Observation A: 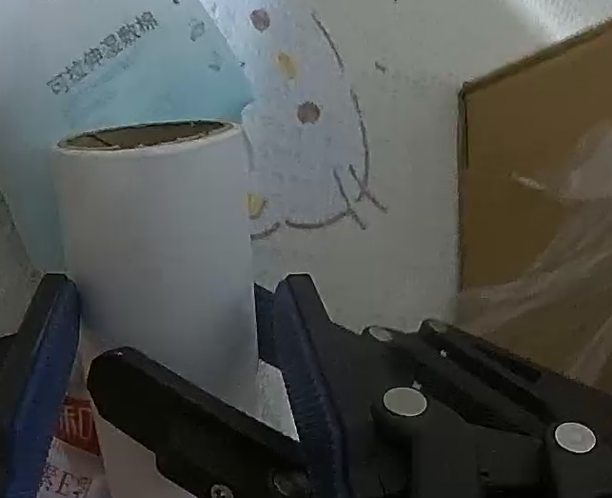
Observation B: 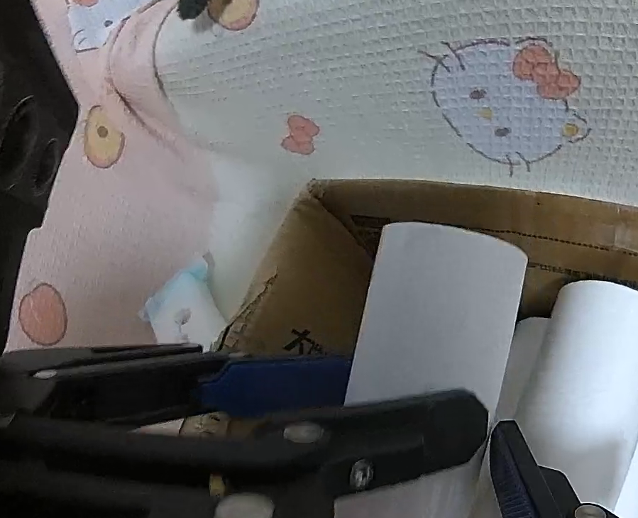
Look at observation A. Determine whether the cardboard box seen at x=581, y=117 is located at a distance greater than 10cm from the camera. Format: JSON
{"value": true}
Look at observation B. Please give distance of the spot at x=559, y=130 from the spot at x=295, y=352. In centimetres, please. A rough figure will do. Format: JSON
{"value_cm": 24}
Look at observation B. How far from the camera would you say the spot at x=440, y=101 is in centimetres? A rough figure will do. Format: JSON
{"value_cm": 29}
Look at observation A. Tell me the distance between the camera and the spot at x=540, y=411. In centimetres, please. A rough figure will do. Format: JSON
{"value_cm": 14}
